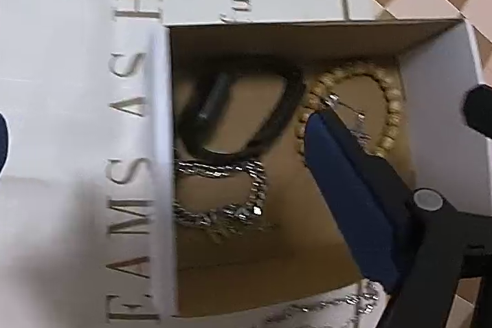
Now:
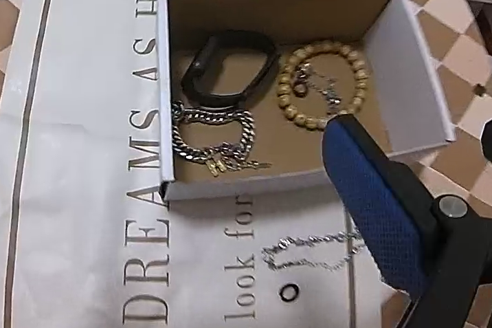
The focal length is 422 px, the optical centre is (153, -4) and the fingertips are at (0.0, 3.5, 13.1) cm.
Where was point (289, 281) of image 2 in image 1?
out of view
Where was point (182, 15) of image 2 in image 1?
[190, 47]
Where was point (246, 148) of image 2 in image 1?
[254, 208]
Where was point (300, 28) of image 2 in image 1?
[333, 52]
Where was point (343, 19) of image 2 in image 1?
[384, 42]
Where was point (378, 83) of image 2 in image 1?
[410, 113]
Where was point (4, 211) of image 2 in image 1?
out of view
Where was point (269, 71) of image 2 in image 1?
[287, 102]
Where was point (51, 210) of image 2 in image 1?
[15, 283]
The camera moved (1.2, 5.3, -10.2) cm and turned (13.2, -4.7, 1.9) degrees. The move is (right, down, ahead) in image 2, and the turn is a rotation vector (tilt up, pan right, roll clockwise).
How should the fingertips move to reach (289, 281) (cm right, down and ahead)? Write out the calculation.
Match in image 1: out of view, so can't triangulate
Depth by eye ≈ 21.7 cm
Right of the camera ≈ 8.8 cm
Down from the camera ≈ 18.5 cm
Offset = (right, down, depth) - fingertips = (8.8, 18.5, 21.7) - (0.0, 3.5, 13.1) = (8.8, 15.0, 8.6) cm
If I closed now, would that point be between the fingertips? no
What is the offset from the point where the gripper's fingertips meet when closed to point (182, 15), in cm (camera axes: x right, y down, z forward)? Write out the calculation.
Match in image 1: (190, 47)
Lens distortion: small
Corrected for the turn = (190, 47) rotated by (-13.2, 4.7, -1.9) degrees = (232, 150)
Shift in y = 150 - 15 = 135 px
Pixels from centre = 150 - (-4) = 154 px
Depth = (focal length × move down - pixels from centre × move ahead) / shift = (422 × 5.3 - 154 × (-10.2)) / 135 = (2236.6 - (-1570.8)) / 135 = 3807.4 / 135 = 28.2 cm
Right of the camera = (x - centre x) × depth / focal length = (182 - 153) × 28.2 / 422 = 1.9 cm
Down from the camera = (y - centre y) × depth / focal length = (15 - (-4)) × 28.2 / 422 = 1.3 cm
Offset = (right, down, depth) - fingertips = (1.9, 1.3, 28.2) - (0.0, 3.5, 13.1) = (1.9, -2.2, 15.1) cm
If I closed now, would that point be between the fingertips? no
